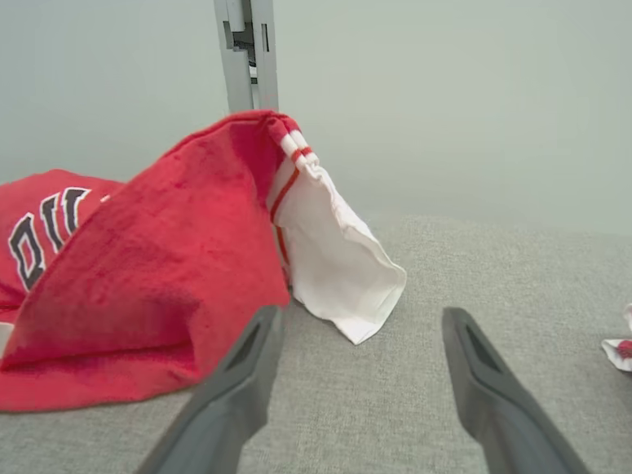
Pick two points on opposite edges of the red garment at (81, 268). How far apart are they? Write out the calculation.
Physical span ≈ 12.9 cm
Endpoints: (52, 171), (120, 400)
Span in pixels = sqrt((120 - 52)^2 + (400 - 171)^2) = 239 px
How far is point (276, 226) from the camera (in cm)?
23.6
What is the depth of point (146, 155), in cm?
69.1
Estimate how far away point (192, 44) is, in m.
0.588
